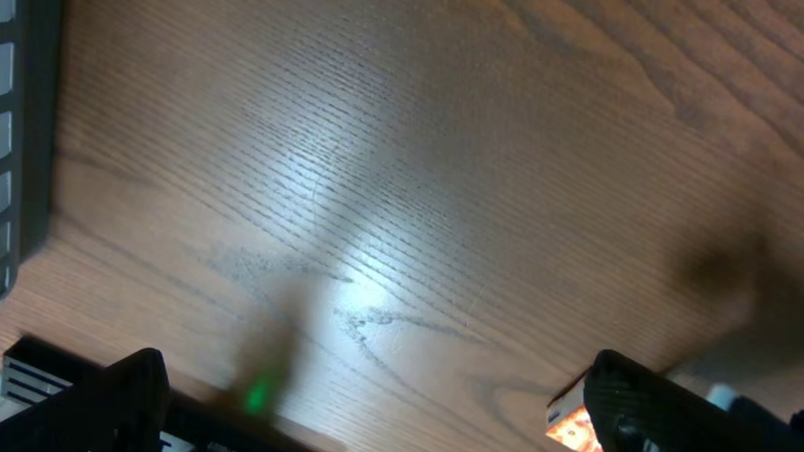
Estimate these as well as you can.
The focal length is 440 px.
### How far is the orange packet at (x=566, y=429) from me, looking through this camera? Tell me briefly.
321 millimeters, roughly.

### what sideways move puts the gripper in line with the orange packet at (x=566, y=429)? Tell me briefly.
142 millimeters to the right, approximately.

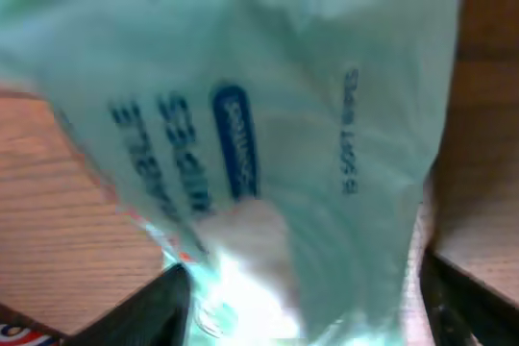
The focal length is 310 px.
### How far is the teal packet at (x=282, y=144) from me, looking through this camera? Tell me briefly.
69 millimeters, roughly.

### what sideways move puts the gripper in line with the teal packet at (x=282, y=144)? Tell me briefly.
3 millimeters to the left, approximately.

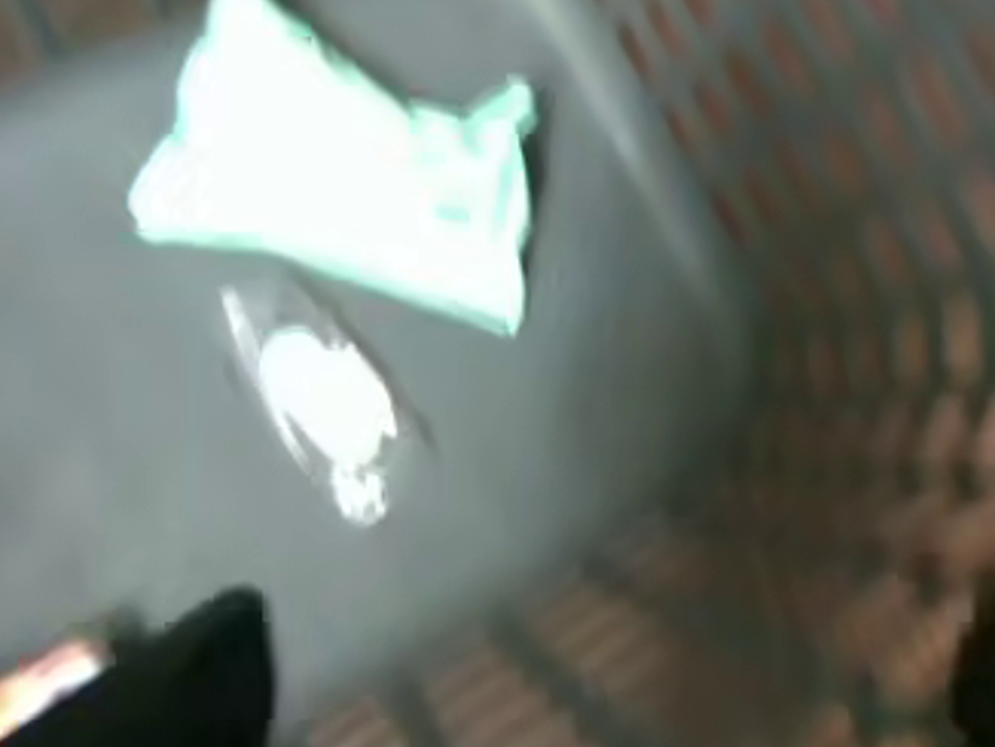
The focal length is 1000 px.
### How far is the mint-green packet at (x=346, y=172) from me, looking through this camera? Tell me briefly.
350 millimeters, roughly.

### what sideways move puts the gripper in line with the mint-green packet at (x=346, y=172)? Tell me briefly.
93 millimeters to the left, approximately.

